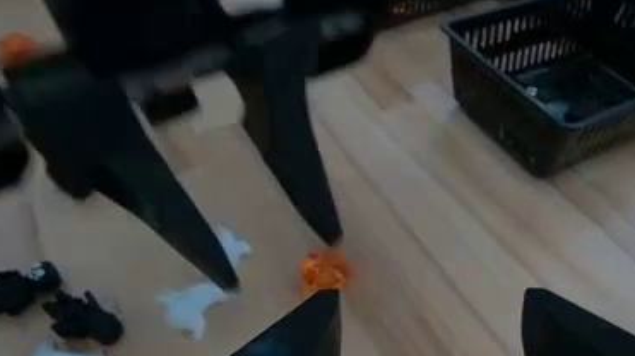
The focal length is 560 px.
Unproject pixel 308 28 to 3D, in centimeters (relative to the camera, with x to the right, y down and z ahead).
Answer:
(-0.2, -5.4, 20.8)

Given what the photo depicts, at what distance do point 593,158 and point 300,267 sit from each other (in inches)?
7.68

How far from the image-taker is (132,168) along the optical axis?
18.5cm

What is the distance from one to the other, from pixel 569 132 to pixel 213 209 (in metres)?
0.19

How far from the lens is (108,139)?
0.18 metres

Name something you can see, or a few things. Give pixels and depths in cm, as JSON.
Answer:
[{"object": "orange trinket", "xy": [324, 267], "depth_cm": 26.7}]

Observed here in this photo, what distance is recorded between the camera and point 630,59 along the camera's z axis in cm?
37.6

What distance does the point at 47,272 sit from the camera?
25.9 cm

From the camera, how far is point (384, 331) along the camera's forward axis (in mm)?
246

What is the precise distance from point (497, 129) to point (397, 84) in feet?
0.27

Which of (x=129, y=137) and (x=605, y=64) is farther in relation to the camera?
(x=605, y=64)

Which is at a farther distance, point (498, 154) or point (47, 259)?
point (498, 154)

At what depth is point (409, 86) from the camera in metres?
0.38

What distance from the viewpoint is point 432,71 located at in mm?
393

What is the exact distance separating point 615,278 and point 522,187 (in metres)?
0.07

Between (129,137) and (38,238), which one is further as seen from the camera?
(38,238)

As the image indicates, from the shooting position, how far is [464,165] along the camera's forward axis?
32.4 cm

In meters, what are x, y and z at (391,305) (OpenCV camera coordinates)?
(0.035, 0.060, 0.256)
